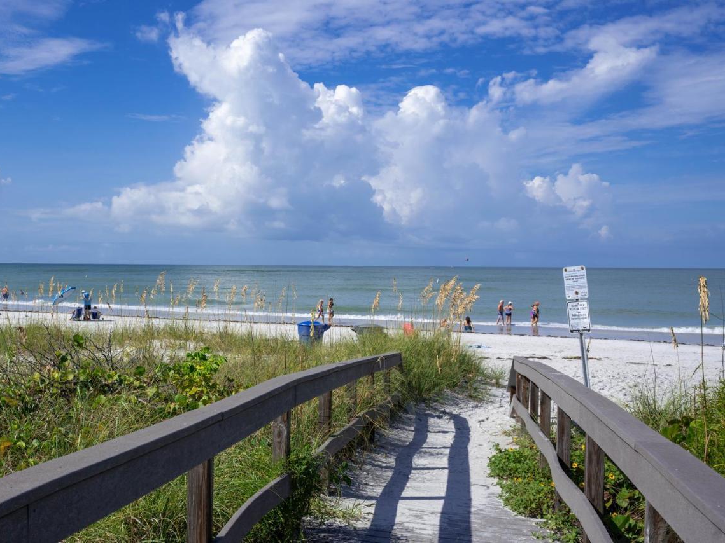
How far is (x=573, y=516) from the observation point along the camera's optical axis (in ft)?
14.1

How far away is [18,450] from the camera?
392 centimetres

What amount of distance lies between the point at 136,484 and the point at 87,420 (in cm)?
261

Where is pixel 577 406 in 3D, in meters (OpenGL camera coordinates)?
(1.24, -0.79, -3.68)

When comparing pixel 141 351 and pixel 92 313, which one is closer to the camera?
pixel 141 351

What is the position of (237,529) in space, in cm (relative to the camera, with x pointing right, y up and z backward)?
(-59, -122, -299)

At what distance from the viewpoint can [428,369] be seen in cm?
887

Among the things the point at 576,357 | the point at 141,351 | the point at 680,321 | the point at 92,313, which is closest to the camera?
the point at 141,351

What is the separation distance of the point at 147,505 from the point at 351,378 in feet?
7.99

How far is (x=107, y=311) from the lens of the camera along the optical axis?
1244 inches

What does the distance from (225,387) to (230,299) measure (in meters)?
5.43

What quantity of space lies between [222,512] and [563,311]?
44.8m

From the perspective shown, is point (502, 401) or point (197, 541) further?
point (502, 401)

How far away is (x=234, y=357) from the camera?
7.47 meters

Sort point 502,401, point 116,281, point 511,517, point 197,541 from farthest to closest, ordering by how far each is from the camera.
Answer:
point 116,281, point 502,401, point 511,517, point 197,541

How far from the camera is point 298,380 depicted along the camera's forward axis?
395 cm

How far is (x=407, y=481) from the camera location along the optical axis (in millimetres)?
5261

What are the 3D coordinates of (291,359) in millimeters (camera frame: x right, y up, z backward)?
(-809, -1002, -7196)

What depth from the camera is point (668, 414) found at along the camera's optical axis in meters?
5.47

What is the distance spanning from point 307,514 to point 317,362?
11.0 feet

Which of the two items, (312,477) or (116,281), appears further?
(116,281)

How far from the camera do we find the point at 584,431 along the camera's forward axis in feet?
11.4

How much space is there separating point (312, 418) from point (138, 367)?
4.81ft
